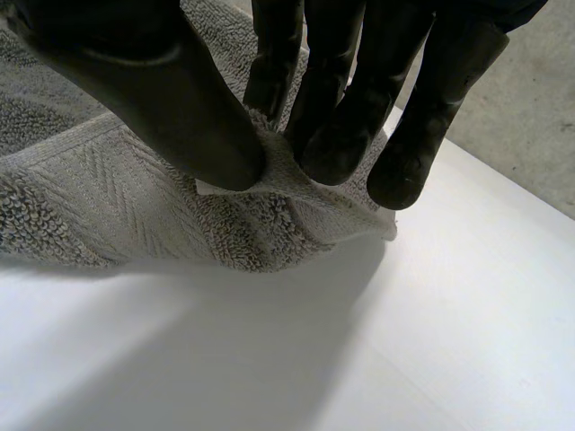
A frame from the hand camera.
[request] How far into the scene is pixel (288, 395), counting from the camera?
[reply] Somewhere near 5.3 in.
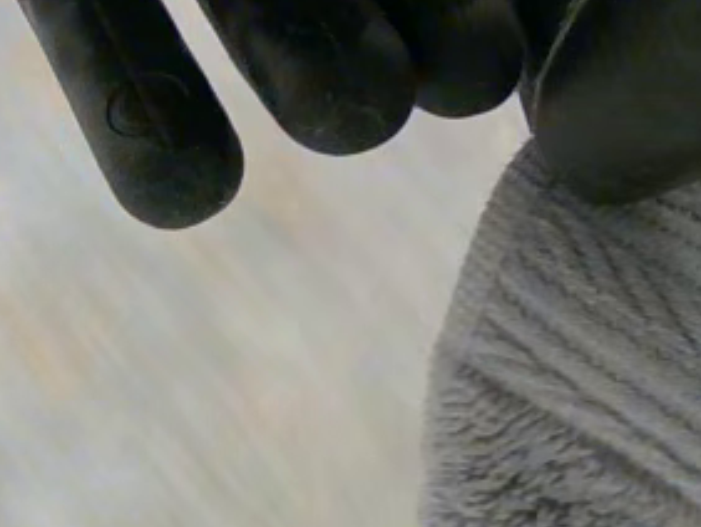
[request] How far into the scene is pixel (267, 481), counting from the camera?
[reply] Somewhere near 19.6 in.
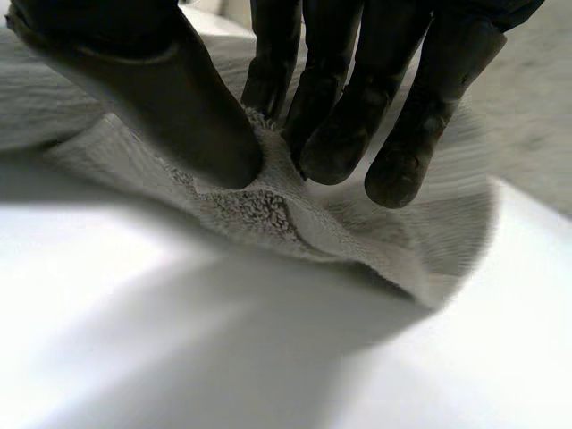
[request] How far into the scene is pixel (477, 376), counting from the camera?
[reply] Somewhere near 6.7 in.
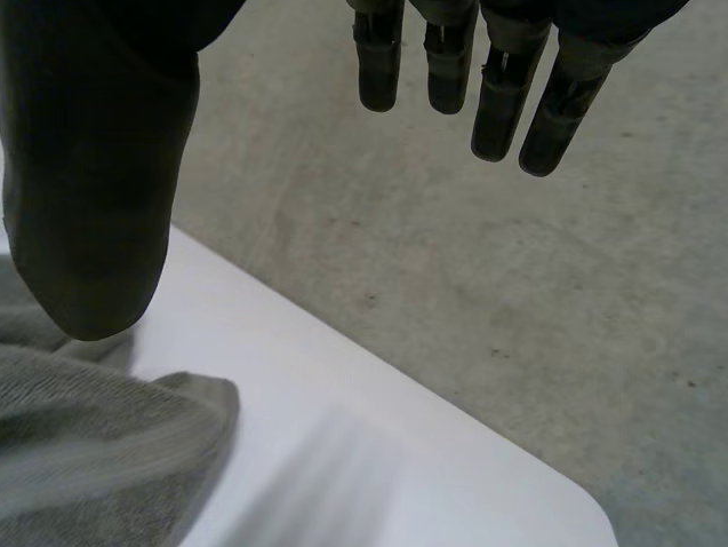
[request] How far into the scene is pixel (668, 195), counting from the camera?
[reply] Somewhere near 22.3 in.
